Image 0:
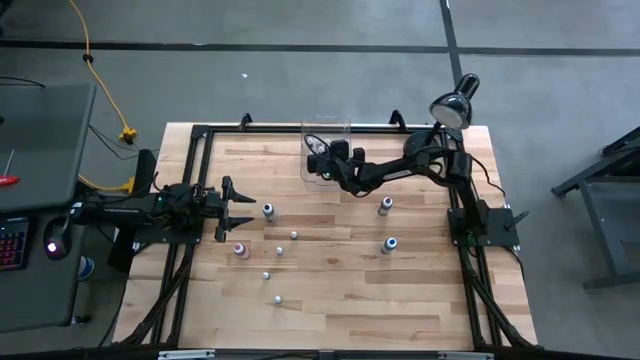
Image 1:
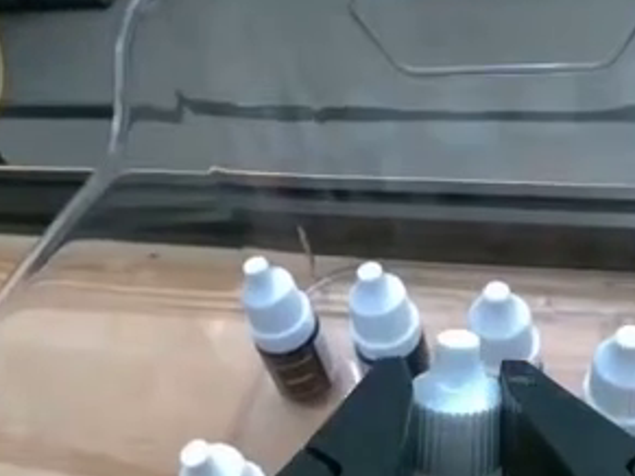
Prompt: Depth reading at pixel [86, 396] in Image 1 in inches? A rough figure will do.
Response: about 9 inches

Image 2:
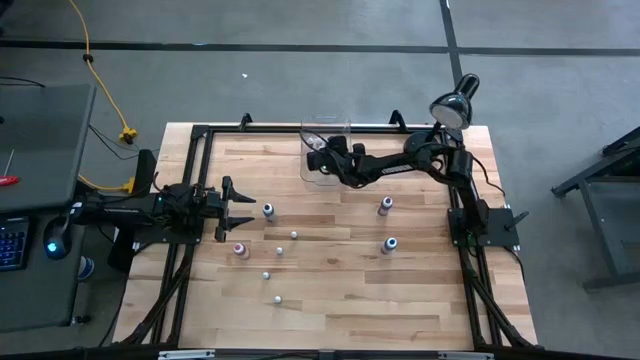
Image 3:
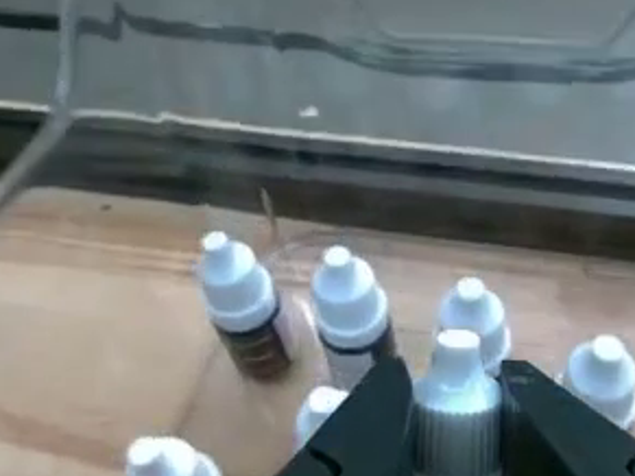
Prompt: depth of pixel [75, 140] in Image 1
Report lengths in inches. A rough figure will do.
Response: about 82 inches

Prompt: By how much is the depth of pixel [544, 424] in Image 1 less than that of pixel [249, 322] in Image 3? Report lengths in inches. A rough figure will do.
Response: 4 inches

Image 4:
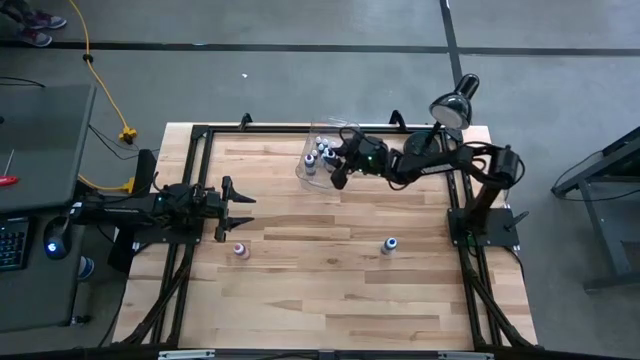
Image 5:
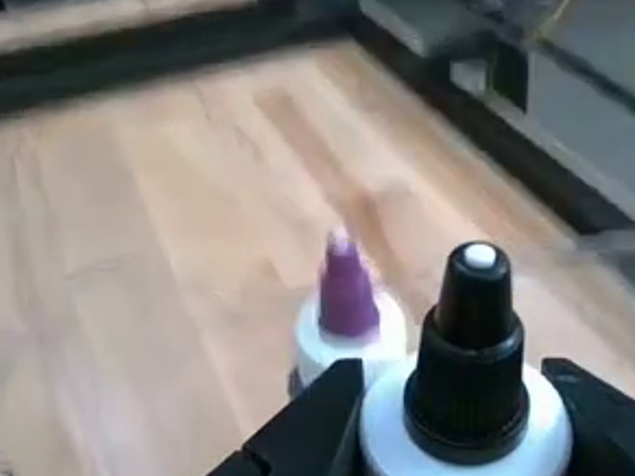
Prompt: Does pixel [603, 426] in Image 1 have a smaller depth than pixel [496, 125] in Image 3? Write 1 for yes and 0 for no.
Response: 1

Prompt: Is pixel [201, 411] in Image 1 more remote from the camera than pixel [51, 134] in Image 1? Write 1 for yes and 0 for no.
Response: 0

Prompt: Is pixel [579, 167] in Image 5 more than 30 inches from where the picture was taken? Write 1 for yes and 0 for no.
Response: 0

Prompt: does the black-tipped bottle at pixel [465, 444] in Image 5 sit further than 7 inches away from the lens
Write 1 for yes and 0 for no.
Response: 0

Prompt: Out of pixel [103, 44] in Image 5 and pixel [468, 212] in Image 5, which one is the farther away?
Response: pixel [103, 44] in Image 5

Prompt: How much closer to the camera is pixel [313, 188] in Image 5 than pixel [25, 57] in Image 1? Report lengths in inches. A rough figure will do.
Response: 87 inches

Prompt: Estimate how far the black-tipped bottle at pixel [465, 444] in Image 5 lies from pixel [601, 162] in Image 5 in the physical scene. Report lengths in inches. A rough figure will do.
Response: about 73 inches

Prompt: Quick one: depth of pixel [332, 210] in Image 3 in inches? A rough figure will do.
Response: about 9 inches

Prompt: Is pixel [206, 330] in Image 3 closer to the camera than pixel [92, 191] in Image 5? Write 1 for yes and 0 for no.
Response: 1

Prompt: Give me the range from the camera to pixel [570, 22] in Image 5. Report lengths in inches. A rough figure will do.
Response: about 96 inches

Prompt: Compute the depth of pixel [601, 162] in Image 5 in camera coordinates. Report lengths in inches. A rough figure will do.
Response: about 70 inches

